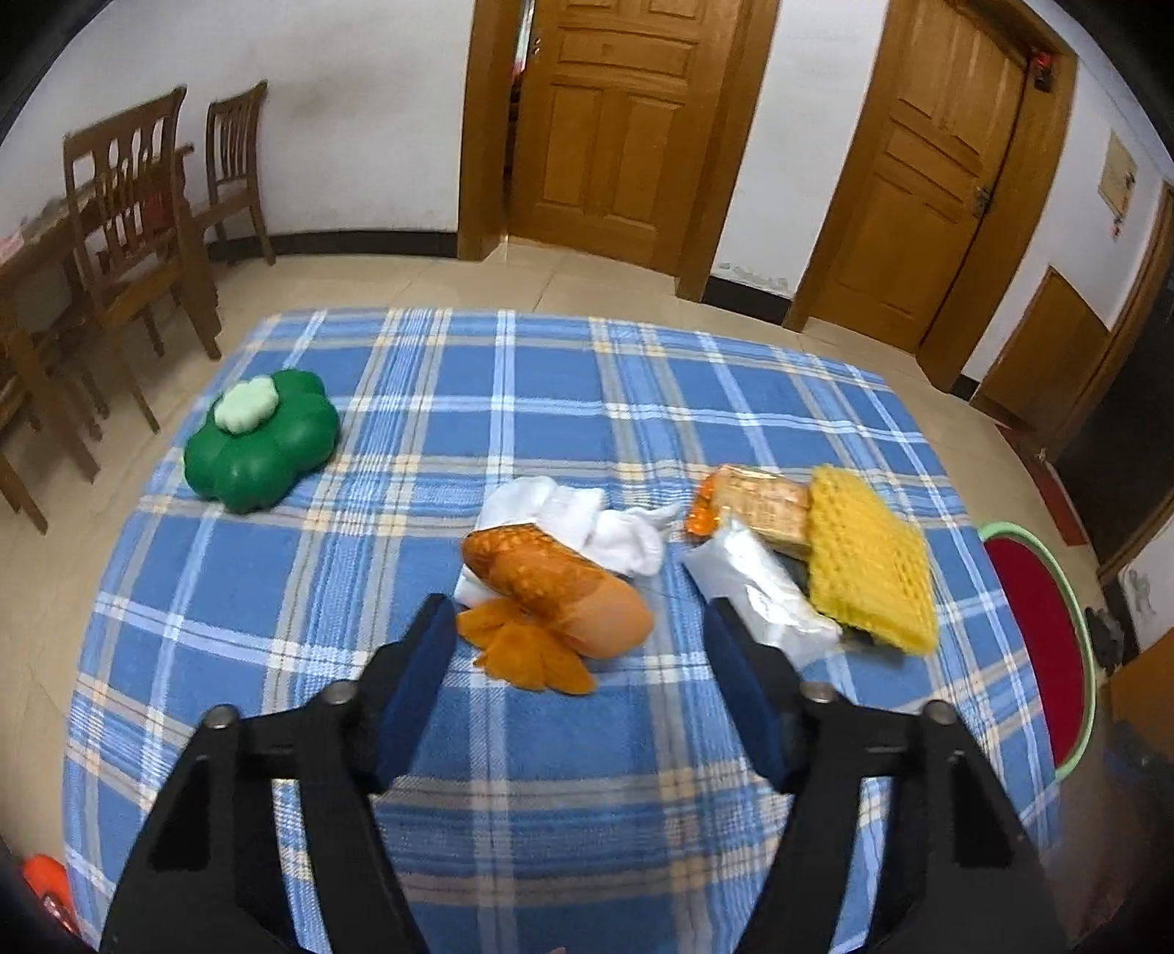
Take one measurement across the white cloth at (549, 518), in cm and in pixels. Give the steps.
True size ≈ 7.2 cm
Edges: (484, 505), (664, 542)
Apparent size = sqrt((664 - 484)^2 + (542 - 505)^2) = 184 px
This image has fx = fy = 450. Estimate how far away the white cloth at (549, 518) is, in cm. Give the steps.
Depth = focal length * true size / apparent size = 450 * 7.2 / 184 = 17.6 cm
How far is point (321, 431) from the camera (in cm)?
19.8
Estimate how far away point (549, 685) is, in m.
0.15
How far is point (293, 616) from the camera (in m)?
0.16
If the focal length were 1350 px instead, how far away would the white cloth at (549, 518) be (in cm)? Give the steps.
Depth = focal length * true size / apparent size = 1350 * 7.2 / 184 = 52.8 cm
